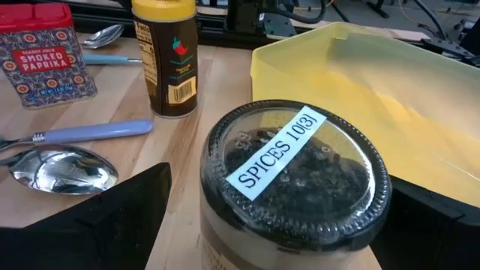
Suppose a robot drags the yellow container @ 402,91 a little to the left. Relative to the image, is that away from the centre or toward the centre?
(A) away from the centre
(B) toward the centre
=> B
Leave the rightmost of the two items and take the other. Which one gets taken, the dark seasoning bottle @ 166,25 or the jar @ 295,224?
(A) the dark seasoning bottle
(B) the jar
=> A
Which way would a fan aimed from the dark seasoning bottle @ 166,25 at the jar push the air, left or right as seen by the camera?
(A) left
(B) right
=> B
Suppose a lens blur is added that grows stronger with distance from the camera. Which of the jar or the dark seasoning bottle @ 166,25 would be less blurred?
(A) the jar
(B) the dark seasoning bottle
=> A
